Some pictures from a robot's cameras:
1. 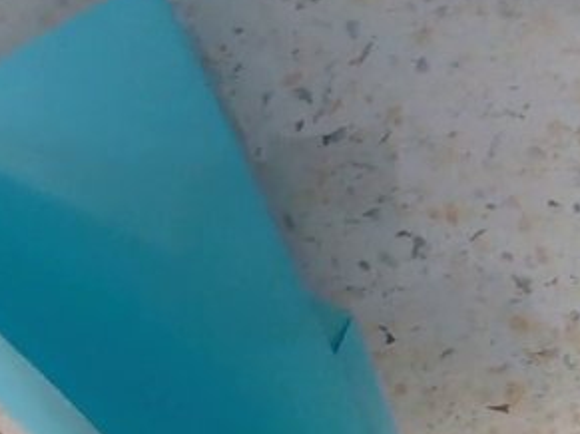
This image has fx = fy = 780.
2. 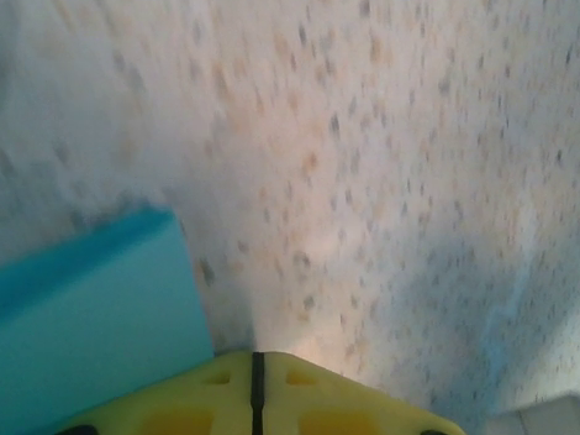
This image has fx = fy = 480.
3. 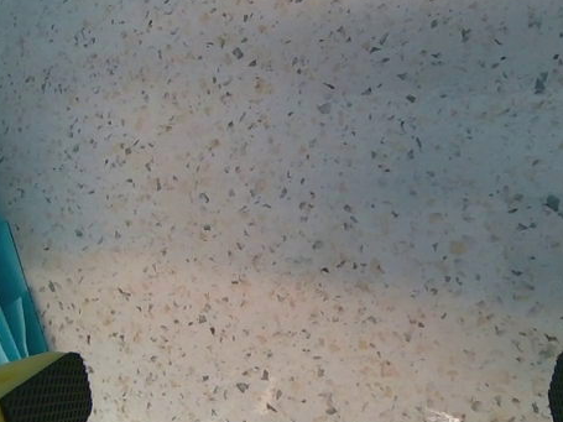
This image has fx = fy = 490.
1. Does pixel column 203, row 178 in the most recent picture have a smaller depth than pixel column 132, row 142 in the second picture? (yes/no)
No
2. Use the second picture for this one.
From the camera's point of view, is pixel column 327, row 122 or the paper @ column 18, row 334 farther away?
pixel column 327, row 122
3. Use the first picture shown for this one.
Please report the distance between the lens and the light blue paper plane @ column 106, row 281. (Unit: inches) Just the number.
4.9
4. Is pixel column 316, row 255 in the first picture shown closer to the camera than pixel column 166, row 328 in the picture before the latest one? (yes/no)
No
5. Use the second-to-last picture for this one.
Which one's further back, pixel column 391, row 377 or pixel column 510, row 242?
pixel column 510, row 242
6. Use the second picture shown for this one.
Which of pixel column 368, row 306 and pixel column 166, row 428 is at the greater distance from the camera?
pixel column 368, row 306
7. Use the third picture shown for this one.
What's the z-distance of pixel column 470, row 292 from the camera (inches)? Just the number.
5.1
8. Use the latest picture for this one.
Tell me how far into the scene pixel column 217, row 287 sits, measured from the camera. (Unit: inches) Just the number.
6.7
